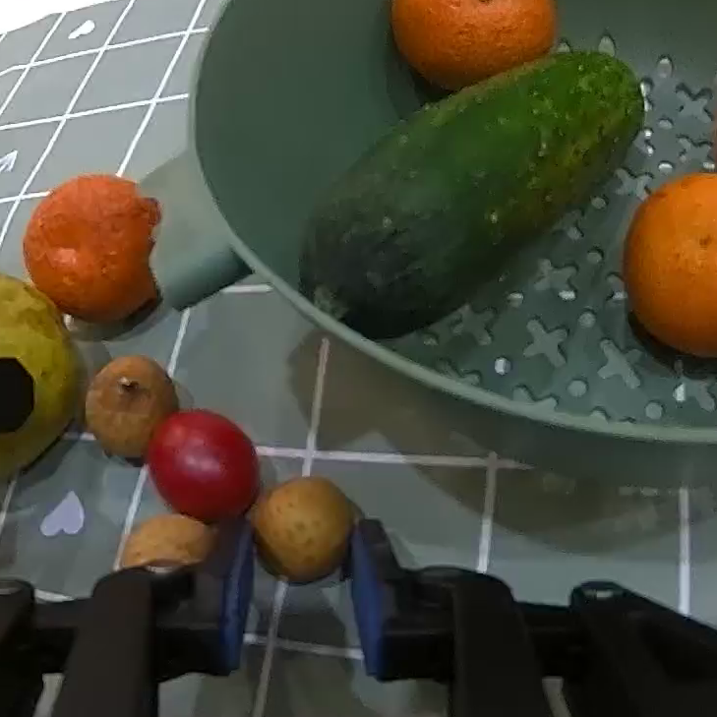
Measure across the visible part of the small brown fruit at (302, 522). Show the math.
Actual span: about 2.3 cm
Edges: (285, 582), (316, 476)
Span in the image = sqrt((316 - 285)^2 + (582 - 476)^2) = 110 px
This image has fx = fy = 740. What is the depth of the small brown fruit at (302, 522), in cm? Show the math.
Depth = focal length * actual span / span in the image = 740 * 2.3 / 110 = 15.5 cm
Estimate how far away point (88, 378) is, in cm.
22.5
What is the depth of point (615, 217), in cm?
19.8
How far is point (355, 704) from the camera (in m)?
0.156
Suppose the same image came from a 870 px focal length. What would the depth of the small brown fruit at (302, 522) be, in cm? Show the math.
Depth = focal length * actual span / span in the image = 870 * 2.3 / 110 = 18.2 cm
